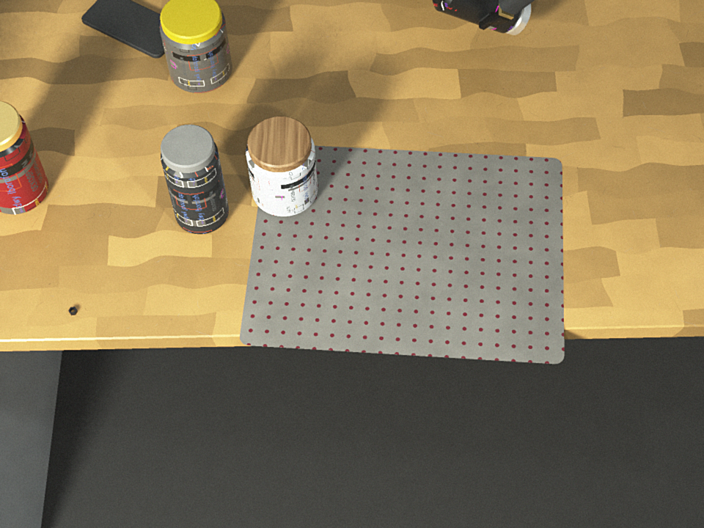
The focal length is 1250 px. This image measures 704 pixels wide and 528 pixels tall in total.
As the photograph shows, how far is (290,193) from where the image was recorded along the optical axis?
5.206 ft

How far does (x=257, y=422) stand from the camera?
2475mm

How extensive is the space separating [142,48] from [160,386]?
0.930m

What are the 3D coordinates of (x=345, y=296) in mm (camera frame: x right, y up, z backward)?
(-8, -41, -1570)

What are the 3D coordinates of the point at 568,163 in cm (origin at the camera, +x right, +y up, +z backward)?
(29.1, 13.5, -167.0)

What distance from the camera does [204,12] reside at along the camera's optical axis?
1669 millimetres

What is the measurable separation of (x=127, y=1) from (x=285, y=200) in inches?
17.80

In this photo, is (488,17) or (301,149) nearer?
(301,149)

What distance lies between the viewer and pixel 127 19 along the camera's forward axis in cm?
180.9

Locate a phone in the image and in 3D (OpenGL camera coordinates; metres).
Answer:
(127, 24), at (-0.325, 0.347, -1.804)

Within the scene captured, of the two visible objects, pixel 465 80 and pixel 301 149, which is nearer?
pixel 301 149

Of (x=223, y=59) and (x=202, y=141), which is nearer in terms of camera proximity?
(x=202, y=141)

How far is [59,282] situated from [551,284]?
2.053ft

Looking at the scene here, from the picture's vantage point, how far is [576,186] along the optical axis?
1.650m

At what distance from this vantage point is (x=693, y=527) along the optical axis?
2344mm

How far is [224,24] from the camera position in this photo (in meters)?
1.682

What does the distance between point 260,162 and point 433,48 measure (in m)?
0.377

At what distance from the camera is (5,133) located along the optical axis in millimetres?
1530
